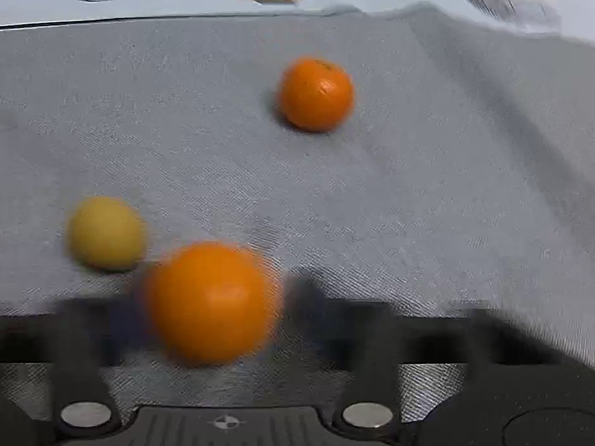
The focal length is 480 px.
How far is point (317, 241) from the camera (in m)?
0.18
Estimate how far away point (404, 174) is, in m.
0.21
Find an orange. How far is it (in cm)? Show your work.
Location: (316, 92)
Endpoints: (280, 87), (352, 104)
Size in pixels = √((352 - 280)² + (104 - 87)²) = 74 px
True size ≈ 3.8 cm
Depth = focal length × true size / size in pixels = 480 × 3.8 / 74 = 24.6 cm
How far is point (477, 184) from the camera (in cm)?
20.9
